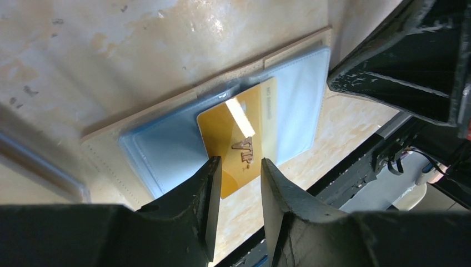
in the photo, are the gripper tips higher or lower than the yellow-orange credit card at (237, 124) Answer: Lower.
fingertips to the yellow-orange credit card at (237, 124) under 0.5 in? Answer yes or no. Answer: No.
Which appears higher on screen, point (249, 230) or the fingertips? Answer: The fingertips.
